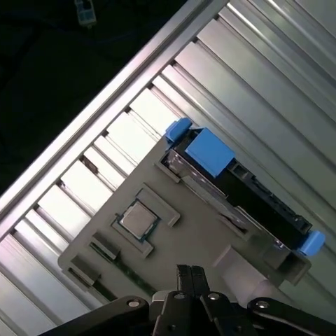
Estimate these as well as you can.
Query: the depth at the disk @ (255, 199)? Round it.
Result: 7in
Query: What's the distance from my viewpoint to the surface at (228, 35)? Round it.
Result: 13in
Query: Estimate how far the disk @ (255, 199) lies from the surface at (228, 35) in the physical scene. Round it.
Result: 10in
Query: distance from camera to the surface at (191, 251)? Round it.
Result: 13in
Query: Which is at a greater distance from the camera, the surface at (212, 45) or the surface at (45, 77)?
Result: the surface at (45, 77)
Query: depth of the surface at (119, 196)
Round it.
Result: 13in
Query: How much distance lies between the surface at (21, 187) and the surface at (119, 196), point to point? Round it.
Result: 5in
